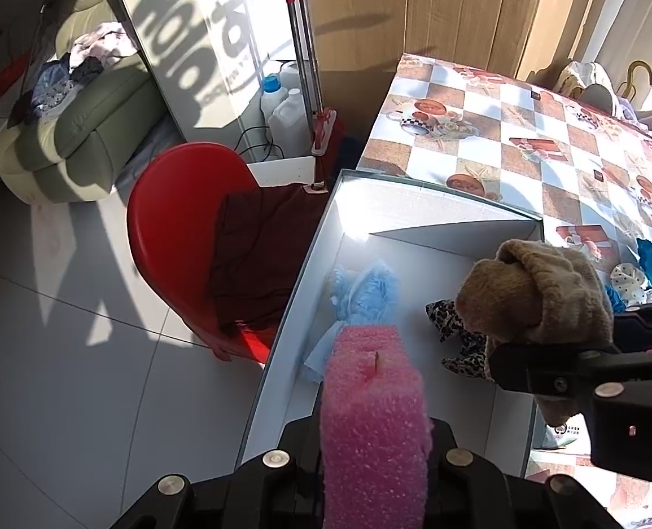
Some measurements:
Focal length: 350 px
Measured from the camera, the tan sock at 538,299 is 10 cm away.
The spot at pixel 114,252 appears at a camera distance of 116 cm.
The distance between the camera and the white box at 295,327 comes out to 29 cm.
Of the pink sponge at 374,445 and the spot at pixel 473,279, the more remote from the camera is the spot at pixel 473,279.
